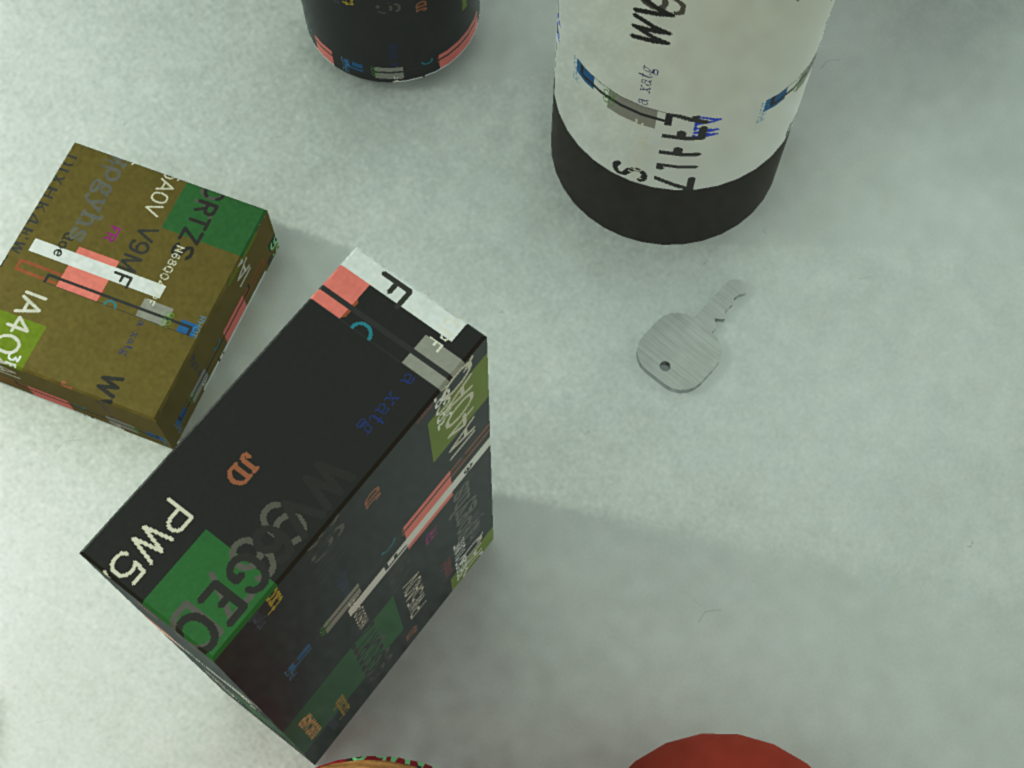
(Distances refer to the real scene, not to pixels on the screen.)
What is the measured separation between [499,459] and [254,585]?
0.20 meters

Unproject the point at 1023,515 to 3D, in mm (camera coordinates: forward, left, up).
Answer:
(475, -176, -45)

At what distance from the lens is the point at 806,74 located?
450mm

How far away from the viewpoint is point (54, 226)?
19.08 inches

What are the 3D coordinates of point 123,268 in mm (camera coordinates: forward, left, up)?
(478, 135, 40)

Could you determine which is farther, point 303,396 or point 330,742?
point 330,742

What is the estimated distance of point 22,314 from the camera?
1.546ft

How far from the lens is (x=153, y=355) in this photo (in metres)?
0.47

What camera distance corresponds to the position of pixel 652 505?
47.6cm

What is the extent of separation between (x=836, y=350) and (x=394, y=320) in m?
0.23

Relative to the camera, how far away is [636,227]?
507 mm

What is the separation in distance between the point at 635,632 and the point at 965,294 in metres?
0.18

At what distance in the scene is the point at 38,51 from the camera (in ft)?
1.80

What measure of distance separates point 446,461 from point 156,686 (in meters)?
0.16

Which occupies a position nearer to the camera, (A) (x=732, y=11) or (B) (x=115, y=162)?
(A) (x=732, y=11)

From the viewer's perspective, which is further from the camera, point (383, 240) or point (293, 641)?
point (383, 240)

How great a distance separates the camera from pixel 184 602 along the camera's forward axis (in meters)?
0.29
